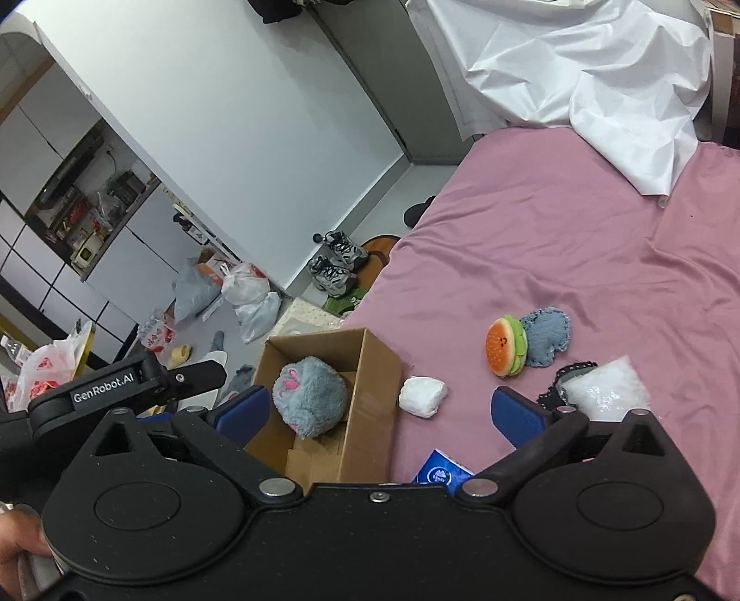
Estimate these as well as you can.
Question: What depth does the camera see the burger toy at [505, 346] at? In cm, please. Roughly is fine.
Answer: about 31 centimetres

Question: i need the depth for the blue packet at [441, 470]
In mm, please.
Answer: about 289 millimetres

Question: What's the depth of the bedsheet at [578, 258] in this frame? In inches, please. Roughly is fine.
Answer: about 14 inches

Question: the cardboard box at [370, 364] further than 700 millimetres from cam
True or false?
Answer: false

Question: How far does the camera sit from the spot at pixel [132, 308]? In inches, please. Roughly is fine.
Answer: about 77 inches

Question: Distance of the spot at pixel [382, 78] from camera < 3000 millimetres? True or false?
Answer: true

